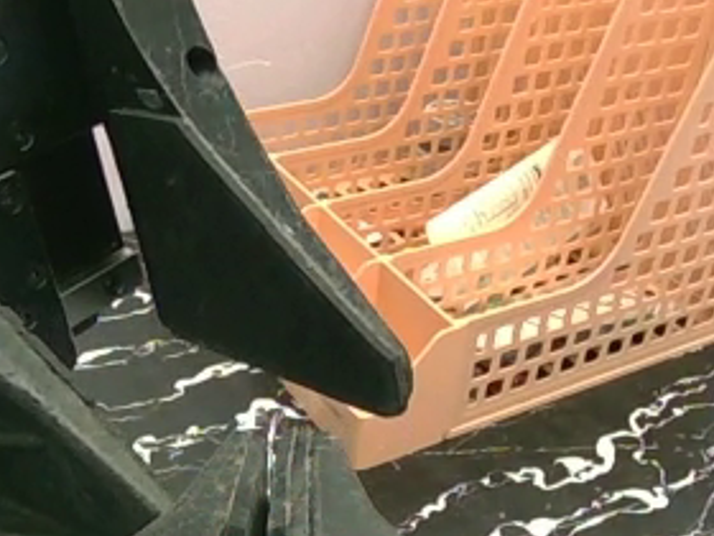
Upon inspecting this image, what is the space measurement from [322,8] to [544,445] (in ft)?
1.415

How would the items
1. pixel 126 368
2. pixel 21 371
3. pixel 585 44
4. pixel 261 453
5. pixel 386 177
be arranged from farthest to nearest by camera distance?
pixel 386 177, pixel 585 44, pixel 126 368, pixel 21 371, pixel 261 453

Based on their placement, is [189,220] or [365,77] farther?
[365,77]

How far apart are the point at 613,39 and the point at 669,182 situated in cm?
10.0

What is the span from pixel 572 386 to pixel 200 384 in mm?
249

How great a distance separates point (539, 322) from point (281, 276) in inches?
17.42

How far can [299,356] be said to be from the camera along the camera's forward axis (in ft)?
0.680

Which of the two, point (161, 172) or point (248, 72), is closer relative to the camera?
point (161, 172)

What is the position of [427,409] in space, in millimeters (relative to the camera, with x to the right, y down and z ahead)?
(42, 86, 603)

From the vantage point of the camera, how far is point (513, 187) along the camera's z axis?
0.749 metres

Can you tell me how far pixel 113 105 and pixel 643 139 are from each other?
0.570m

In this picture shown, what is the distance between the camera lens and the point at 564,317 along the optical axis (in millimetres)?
634

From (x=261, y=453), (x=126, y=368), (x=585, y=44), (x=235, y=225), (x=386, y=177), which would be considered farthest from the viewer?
(x=386, y=177)

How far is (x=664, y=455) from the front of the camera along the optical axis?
62.8cm

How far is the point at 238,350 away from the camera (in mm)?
220

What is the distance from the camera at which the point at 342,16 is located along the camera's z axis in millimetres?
878

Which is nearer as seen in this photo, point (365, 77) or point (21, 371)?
point (21, 371)

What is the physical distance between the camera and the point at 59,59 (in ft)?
0.689

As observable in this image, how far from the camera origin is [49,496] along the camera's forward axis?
0.170 m

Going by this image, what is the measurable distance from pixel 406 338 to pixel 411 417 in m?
0.053

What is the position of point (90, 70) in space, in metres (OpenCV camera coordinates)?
(-0.056, -0.042, 0.213)

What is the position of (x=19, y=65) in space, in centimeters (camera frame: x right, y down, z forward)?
(-6.8, -4.1, 20.3)

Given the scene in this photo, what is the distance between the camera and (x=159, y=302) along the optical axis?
0.232m
